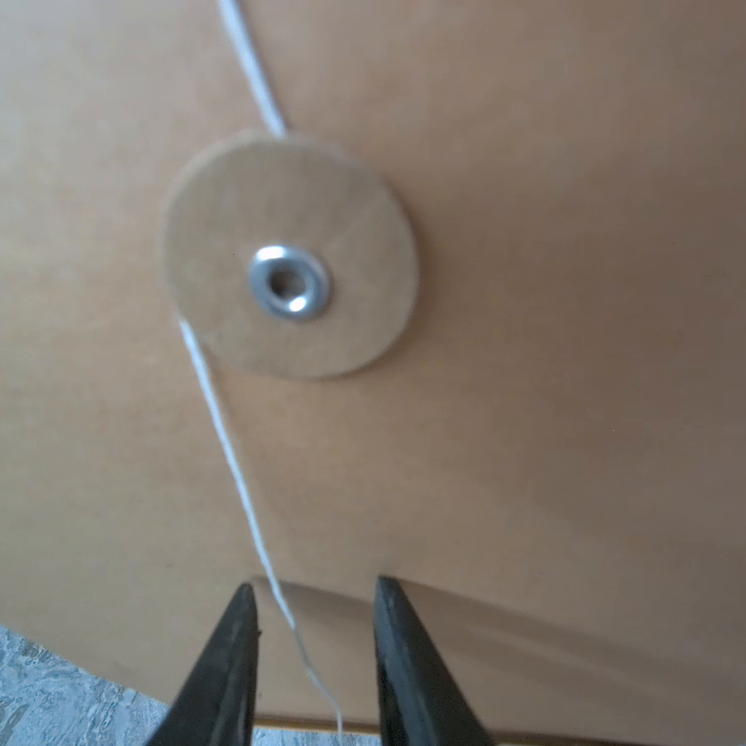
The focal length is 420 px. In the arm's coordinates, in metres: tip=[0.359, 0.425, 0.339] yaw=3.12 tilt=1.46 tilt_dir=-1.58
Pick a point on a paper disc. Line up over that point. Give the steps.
Paper disc: pixel (291, 258)
Spot straight below the gripper: (323, 605)
Gap right in the image ≈ 0.006 m (as if seen from straight overhead; perspective puts the point's pixel left of the landing spot)
Gap up in the image ≈ -0.002 m
Image right, in the arm's axes = (cos(yaw), sin(yaw)) = (cos(3.12), sin(3.12)) = (-1.000, 0.022)
Image up, in the arm's axes = (-sin(yaw), cos(yaw)) = (-0.022, -1.000)
Move = gap right · image right + gap up · image up = 0.006 · (-1.000, 0.022) + (-0.002) · (-0.022, -1.000) = (-0.006, 0.002) m
Target = tip + move = (0.359, 0.425) + (-0.006, 0.002) = (0.353, 0.427) m
Distance to move = √((-0.006)² + 0.002²) = 0.006 m
Lined up before moving (within 0.02 m)? 0.006 < 0.02, so yes
